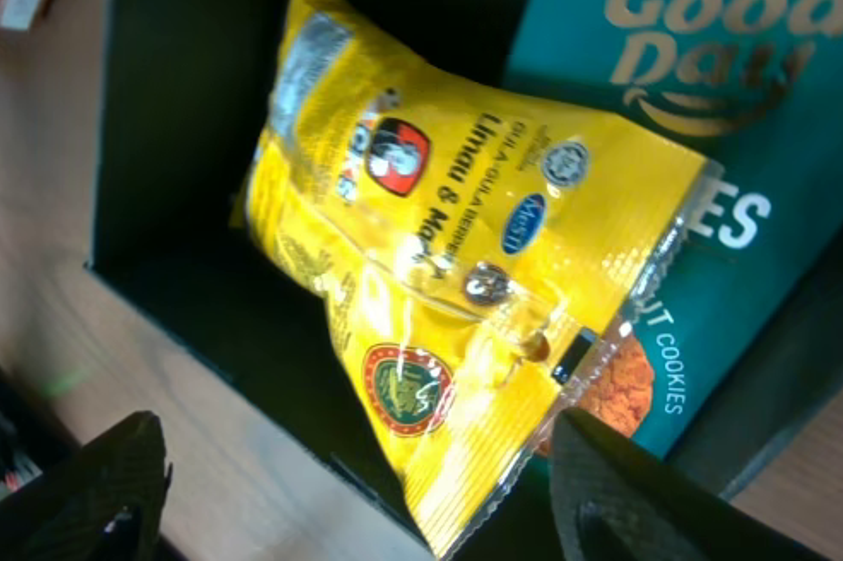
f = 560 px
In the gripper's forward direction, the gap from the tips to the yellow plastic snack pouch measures 4.8 cm.
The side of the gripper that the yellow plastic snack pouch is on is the right.
